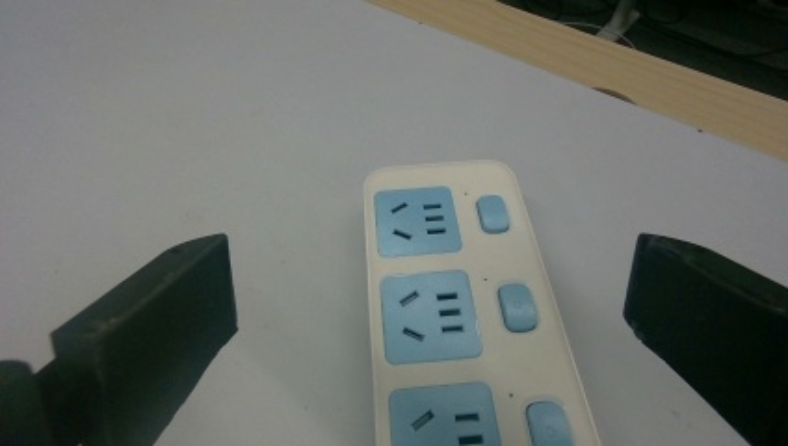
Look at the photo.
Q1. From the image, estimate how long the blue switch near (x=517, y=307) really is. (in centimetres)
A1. 1.8 centimeters.

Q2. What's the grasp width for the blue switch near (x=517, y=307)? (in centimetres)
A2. 1.2 centimeters.

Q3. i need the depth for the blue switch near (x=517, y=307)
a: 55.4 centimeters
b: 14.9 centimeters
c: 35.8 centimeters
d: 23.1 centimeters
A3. b: 14.9 centimeters

